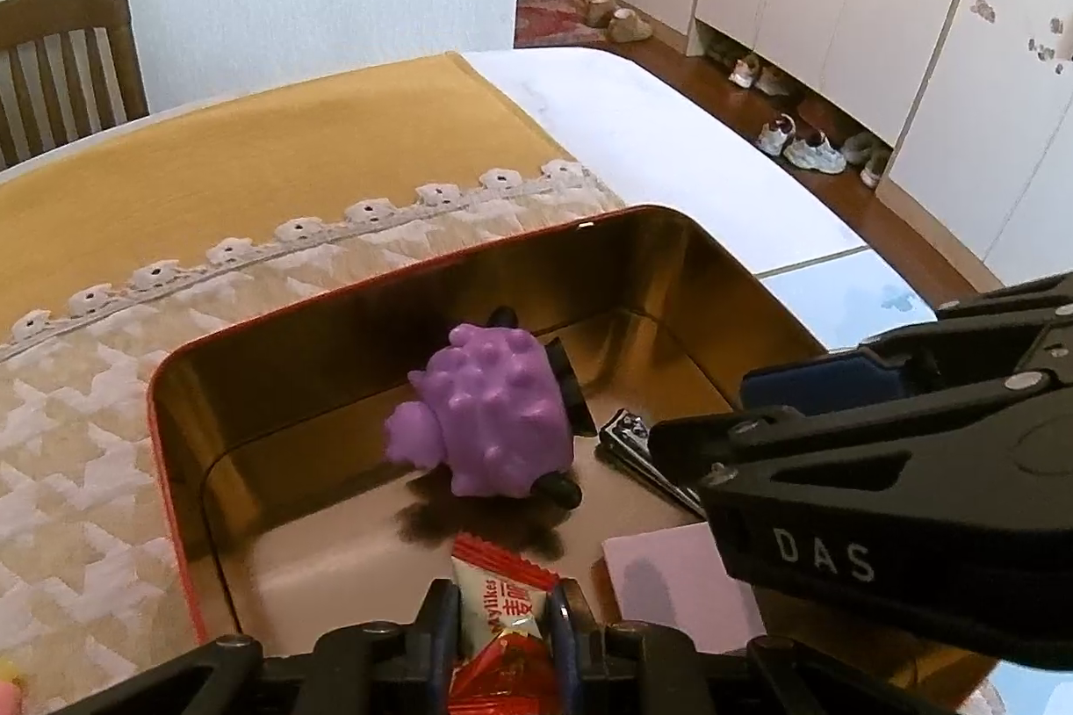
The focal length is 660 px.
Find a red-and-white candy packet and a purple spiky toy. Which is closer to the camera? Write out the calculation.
Red-and-white candy packet: pixel (503, 680), depth ≈ 12.9 cm
Purple spiky toy: pixel (489, 414), depth ≈ 17.3 cm
Depths: 12.9 < 17.3
Closer: red-and-white candy packet
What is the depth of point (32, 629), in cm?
17.2
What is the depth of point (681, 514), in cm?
21.1
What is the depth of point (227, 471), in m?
0.20
